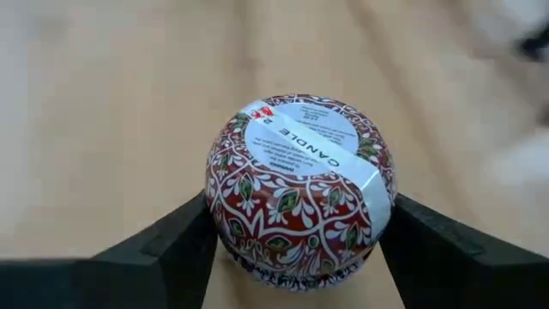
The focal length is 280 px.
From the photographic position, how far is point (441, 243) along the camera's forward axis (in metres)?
0.066

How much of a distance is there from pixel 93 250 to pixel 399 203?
0.122 m

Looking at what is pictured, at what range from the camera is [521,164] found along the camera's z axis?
6.95 inches

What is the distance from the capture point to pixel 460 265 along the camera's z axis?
0.199 feet

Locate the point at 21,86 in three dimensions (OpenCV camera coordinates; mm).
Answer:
(-143, -39, 156)

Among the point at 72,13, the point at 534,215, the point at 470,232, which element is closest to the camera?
the point at 470,232

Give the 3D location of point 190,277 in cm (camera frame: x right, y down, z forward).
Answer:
(-2.2, 3.3, 7.3)

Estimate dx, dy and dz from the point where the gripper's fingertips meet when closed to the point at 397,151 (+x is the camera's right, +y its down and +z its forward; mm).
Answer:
(65, -20, 59)

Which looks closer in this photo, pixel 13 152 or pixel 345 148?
pixel 345 148

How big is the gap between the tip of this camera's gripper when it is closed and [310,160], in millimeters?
35

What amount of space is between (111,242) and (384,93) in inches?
7.23

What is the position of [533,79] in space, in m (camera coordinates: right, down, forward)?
(0.215, -0.061, 0.227)

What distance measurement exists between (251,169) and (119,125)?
109 mm

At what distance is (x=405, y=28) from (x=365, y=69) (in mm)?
75

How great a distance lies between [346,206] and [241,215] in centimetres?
2.8

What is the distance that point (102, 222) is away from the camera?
123mm

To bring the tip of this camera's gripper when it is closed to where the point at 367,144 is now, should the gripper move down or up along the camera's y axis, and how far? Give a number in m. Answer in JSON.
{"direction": "up", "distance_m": 0.021}

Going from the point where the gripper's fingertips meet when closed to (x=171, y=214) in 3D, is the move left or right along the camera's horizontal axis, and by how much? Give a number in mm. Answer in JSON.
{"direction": "left", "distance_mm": 40}

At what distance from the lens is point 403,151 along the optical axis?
16.8 cm

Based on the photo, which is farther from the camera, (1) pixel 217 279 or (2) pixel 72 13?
(2) pixel 72 13

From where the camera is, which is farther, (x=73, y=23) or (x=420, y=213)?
(x=73, y=23)

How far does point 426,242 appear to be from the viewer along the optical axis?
72 millimetres

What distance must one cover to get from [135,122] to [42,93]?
2.24 inches

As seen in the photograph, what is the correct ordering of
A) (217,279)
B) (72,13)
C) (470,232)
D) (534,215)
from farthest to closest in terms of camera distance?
1. (72,13)
2. (534,215)
3. (217,279)
4. (470,232)

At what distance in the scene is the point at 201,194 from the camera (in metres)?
0.098

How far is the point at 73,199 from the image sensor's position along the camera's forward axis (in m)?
0.127

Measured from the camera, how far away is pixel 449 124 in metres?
0.186
